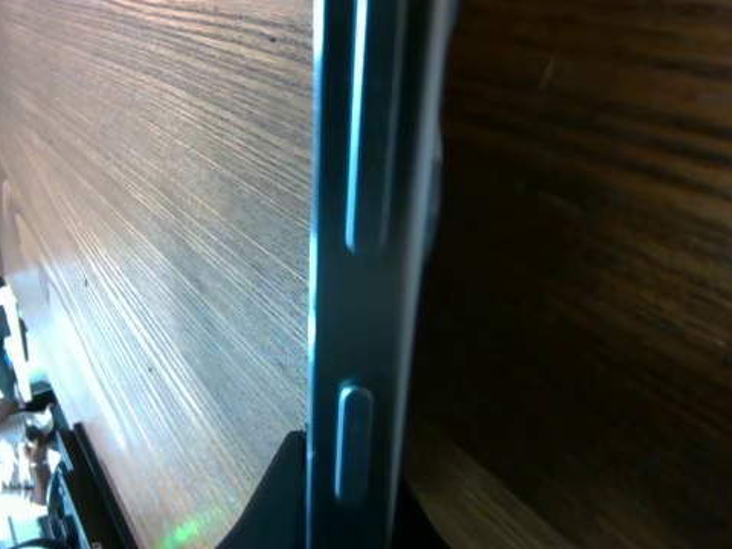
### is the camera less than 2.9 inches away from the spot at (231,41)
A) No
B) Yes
A

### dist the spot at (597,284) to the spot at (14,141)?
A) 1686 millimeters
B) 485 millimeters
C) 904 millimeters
B

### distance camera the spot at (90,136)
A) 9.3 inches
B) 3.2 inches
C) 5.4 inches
A

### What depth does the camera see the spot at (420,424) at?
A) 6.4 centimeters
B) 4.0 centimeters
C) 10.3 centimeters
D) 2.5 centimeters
C

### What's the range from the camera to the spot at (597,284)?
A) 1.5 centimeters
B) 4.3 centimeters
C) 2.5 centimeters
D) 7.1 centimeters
D

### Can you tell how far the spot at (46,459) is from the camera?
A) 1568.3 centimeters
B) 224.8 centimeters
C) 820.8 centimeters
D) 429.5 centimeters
B

